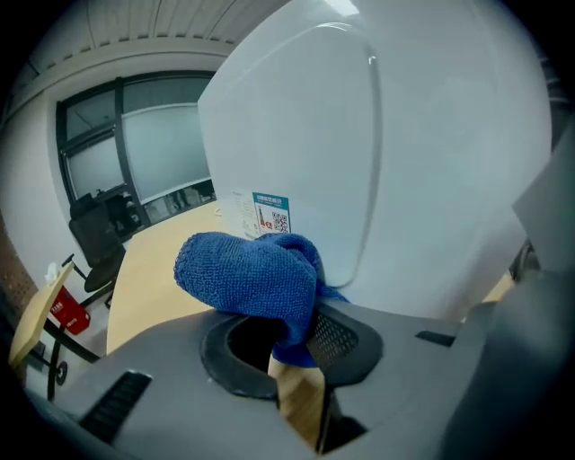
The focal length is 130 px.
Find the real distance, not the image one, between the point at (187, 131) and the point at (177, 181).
0.76 metres
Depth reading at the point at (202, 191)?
1.98 metres
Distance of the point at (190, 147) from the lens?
1.59 metres
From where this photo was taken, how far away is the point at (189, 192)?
1.82 metres
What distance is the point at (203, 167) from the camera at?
1.85 metres
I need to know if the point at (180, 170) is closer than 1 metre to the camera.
no
